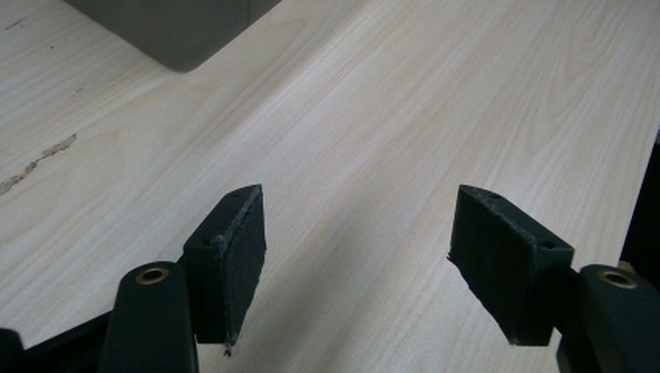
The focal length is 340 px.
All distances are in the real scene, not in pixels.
Please compute the straight-line distance between the spot at <480, 78> and the spot at <582, 254>. Reply in plain English.
Measured in 3D, the distance from the spot at <480, 78> to the spot at <582, 254> is 125 millimetres.
Compared with the spot at <344, 17>, is the spot at <142, 227> closer to the camera? (yes/no)
Yes
The spot at <344, 17> and the spot at <582, 261>: distance? Reply in plain English.
Measured in 3D, the distance from the spot at <344, 17> to the spot at <582, 261> is 208 millimetres.
Looking at this photo, what's the depth of the spot at <582, 254>? Reply in plain English.
The camera is separated from the spot at <582, 254> by 187 millimetres.
What's the range from the camera to the spot at <533, 104>? Reply in plain English.
The camera sees the spot at <533, 104> at a depth of 225 millimetres.
Which of these two is further from the camera: the spot at <168, 89>, the spot at <480, 78>? Reply in plain English.
Of the spot at <168, 89> and the spot at <480, 78>, the one with the larger depth is the spot at <480, 78>.
